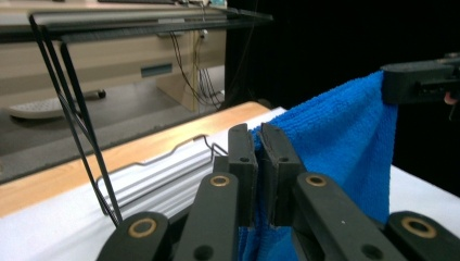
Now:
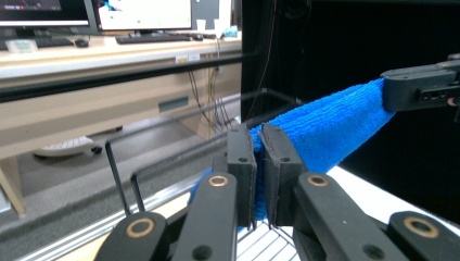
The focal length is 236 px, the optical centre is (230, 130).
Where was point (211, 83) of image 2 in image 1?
[195, 51]
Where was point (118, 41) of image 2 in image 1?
[99, 0]
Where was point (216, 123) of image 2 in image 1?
[201, 94]
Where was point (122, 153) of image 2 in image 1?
[104, 119]
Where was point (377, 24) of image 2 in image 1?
out of view
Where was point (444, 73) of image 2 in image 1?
moved
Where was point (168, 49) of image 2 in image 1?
[151, 10]
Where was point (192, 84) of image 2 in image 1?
[176, 51]
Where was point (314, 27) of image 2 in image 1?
out of view
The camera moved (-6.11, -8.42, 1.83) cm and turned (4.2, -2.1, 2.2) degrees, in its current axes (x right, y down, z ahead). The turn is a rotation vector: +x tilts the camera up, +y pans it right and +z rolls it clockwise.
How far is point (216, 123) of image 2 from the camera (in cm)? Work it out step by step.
Match in image 1: (201, 94)
Lens distortion: small
Without the rotation = (201, 94) rotated by (-4.2, 2.1, -2.2) degrees = (209, 113)
Shift in y = 113 − 123 = -10 px
Pixels from centre = 113 − 130 = -17 px
Depth = (focal length × move down − pixels from centre × move ahead) ÷ shift = (236 × (-8.42) − (-17) × 1.83) ÷ (-10) = (-1987.12 − (-31.11)) ÷ (-10) = -1956.01 ÷ (-10) = 195.6 cm
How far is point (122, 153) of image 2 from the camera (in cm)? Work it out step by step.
Match in image 1: (104, 119)
Lens distortion: small
Without the rotation = (104, 119) rotated by (-4.2, 2.1, -2.2) degrees = (115, 141)
Shift in y = 141 − 153 = -12 px
Pixels from centre = 141 − 130 = 11 px
Depth = (focal length × move down − pixels from centre × move ahead) ÷ shift = (236 × (-8.42) − 11 × 1.83) ÷ (-12) = (-1987.12 − 20.13) ÷ (-12) = -2007.25 ÷ (-12) = 167.3 cm
